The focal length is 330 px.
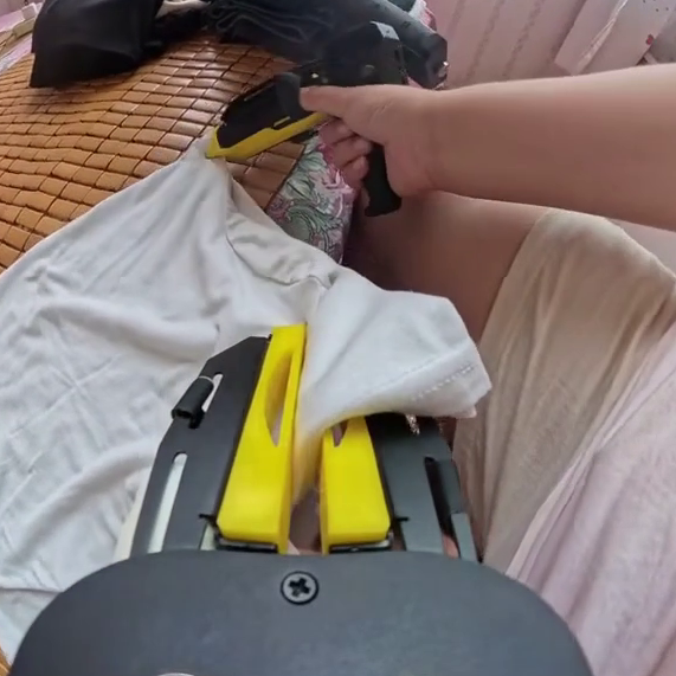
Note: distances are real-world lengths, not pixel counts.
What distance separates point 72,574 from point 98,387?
177 mm

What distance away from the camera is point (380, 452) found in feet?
0.257

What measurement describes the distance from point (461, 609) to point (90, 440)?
0.300m

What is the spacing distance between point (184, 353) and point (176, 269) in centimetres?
8.2

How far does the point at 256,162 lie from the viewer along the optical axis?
1.092 ft

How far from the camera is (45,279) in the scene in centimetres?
26.0

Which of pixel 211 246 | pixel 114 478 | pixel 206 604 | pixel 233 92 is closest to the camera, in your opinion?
pixel 206 604

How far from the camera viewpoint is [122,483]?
0.226 metres

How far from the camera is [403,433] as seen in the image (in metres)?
0.083

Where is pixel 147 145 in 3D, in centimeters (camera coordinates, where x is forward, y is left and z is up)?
(32.8, 23.4, 23.9)

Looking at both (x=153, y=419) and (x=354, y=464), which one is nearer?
(x=354, y=464)

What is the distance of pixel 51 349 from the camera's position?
0.244 meters

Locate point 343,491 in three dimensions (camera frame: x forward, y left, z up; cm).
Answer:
(6.9, -0.2, -3.4)

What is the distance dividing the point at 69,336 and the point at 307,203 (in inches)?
10.99

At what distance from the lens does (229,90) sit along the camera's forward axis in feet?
1.216

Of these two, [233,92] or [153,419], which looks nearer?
[153,419]

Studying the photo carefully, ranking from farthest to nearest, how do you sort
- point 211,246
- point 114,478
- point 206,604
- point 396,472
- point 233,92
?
point 233,92
point 211,246
point 114,478
point 396,472
point 206,604

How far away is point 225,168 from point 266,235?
0.316 feet

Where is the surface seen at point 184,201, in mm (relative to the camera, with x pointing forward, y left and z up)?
(298, 155, 138)

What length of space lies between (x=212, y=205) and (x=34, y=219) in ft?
0.797

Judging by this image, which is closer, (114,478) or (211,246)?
(114,478)

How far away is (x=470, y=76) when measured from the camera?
4.052 feet

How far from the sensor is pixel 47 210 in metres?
0.289
